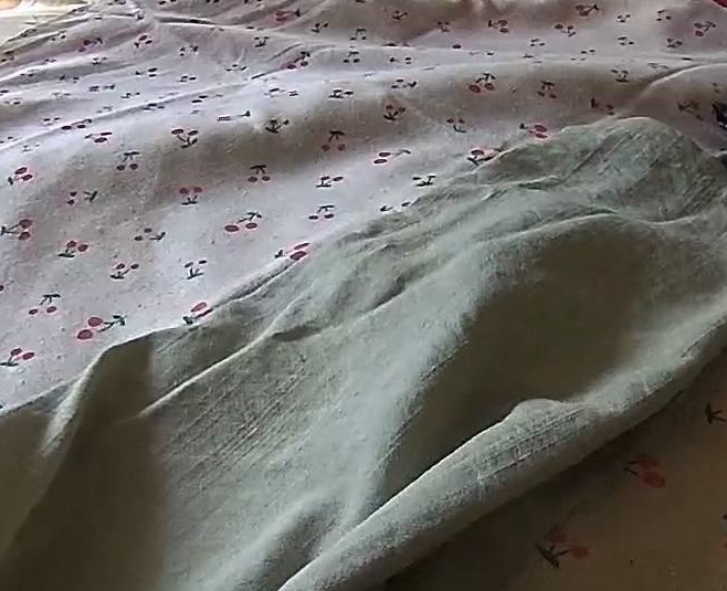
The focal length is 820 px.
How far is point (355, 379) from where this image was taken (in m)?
0.23

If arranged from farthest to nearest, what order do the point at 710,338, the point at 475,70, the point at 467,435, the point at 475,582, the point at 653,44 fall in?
the point at 653,44, the point at 475,70, the point at 710,338, the point at 467,435, the point at 475,582

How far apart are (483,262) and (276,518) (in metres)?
0.12

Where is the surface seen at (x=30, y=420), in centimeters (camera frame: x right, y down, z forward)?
(-8.5, 2.9, 19.7)

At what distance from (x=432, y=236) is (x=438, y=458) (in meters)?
0.12

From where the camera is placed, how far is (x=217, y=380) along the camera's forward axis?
9.30 inches

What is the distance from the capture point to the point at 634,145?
1.189 feet

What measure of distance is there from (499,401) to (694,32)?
428mm

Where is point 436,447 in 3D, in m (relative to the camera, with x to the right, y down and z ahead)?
(0.018, 0.038, 0.203)

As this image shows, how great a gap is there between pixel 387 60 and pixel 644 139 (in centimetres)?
20.3

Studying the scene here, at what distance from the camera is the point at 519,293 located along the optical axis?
0.839 feet

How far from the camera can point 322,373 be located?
0.789ft

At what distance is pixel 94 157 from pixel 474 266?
0.21m

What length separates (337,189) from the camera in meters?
0.36

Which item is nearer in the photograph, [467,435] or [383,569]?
[383,569]

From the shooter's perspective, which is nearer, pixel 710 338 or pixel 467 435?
pixel 467 435

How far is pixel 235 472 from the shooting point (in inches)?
8.14

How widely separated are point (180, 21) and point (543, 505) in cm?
47.9

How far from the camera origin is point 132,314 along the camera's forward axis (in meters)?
0.30

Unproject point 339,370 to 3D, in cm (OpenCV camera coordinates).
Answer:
(-0.7, 2.2, 24.0)

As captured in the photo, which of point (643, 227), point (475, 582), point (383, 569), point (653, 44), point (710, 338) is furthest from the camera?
point (653, 44)

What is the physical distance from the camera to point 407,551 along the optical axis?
0.16m

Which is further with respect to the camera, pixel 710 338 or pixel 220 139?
pixel 220 139
